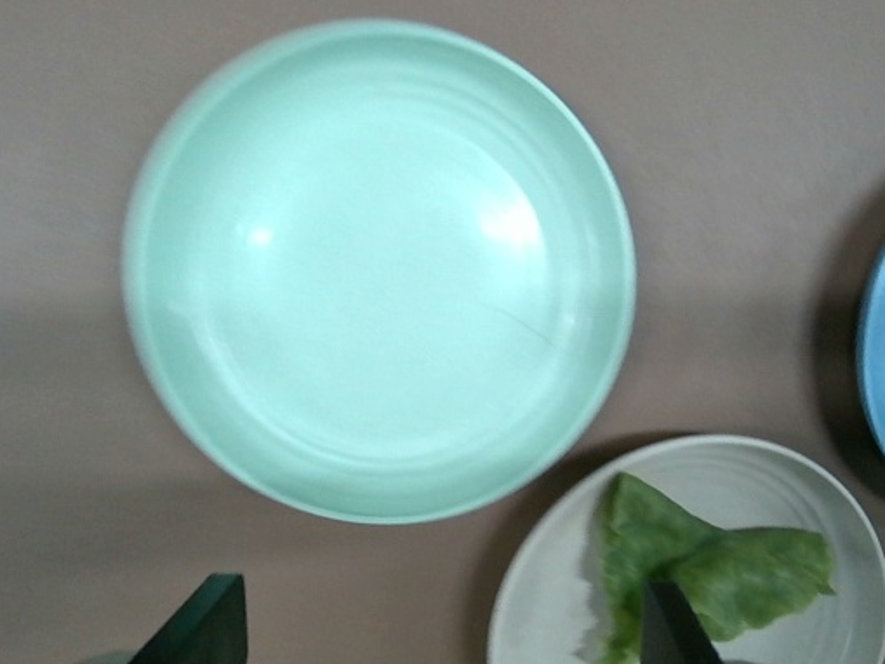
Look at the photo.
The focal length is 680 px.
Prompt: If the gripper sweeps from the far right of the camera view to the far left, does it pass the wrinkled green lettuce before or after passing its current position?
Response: Before

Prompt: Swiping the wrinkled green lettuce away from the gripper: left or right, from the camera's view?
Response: Right

